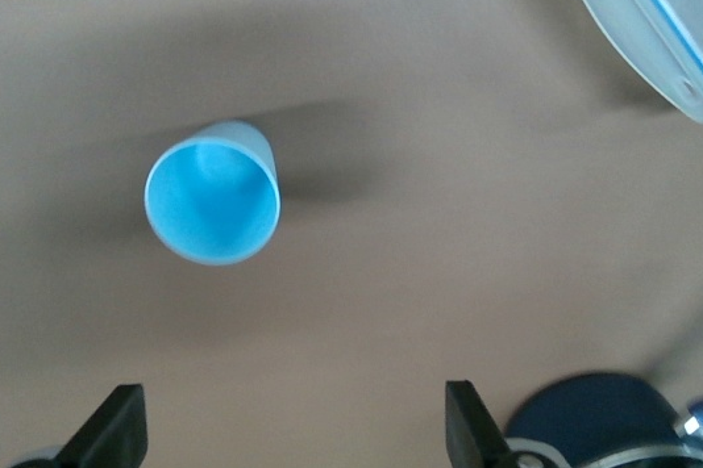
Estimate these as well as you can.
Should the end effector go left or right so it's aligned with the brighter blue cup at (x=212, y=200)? I'd say left.
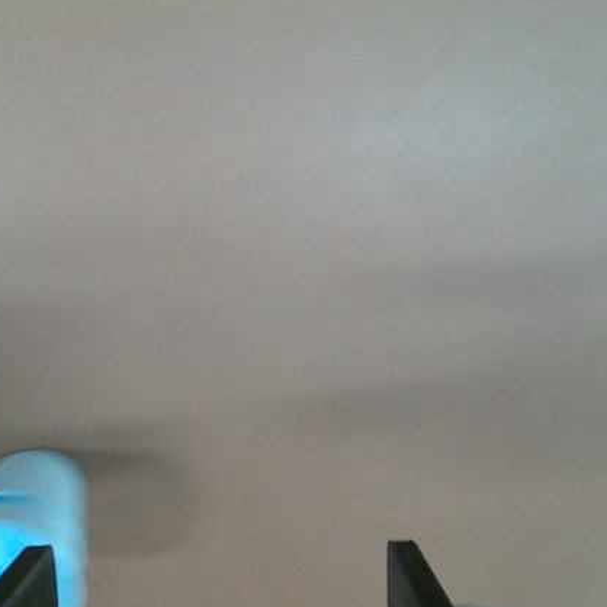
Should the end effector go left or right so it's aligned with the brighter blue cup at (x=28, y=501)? I'd say left.
